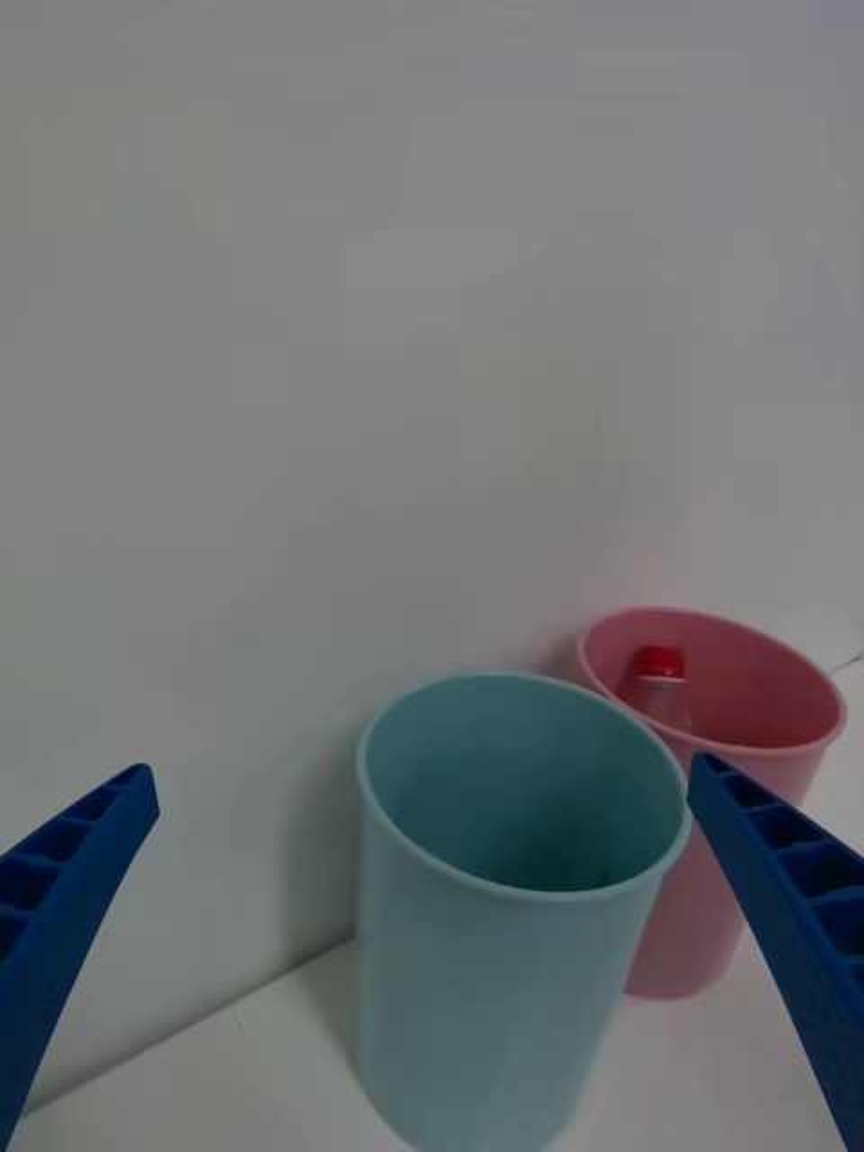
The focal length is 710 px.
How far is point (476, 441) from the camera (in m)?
0.389
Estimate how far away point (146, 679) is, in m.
0.332
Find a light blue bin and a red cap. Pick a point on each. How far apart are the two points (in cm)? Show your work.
Light blue bin: at (508, 870), depth ≈ 47.0 cm
Red cap: at (665, 661), depth ≈ 49.8 cm
Difference in the image plane ≈ 17.7 cm
Depth difference = 49.8 − 47.0 = 2.8 cm
Total distance = √(difference in the image plane² + depth difference²) = √(17.7² + 2.8²) = 17.9 cm
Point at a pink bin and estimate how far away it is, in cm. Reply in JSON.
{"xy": [760, 706], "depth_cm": 48.9}
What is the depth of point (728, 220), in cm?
44.9
